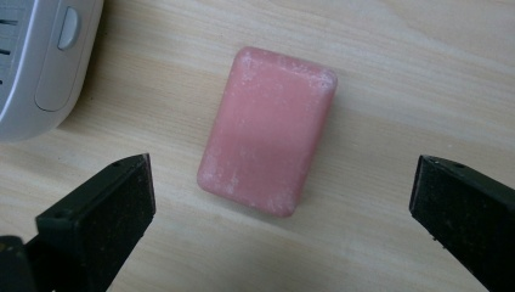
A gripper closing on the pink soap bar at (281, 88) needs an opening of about 2.0 inches.
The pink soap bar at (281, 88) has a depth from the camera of 5.0 inches.
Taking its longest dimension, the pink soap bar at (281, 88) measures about 2.9 inches.
